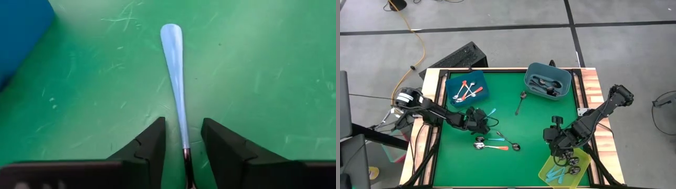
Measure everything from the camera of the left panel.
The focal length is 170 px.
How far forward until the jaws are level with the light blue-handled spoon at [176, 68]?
0.5 in
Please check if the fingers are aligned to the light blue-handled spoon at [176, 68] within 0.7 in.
No
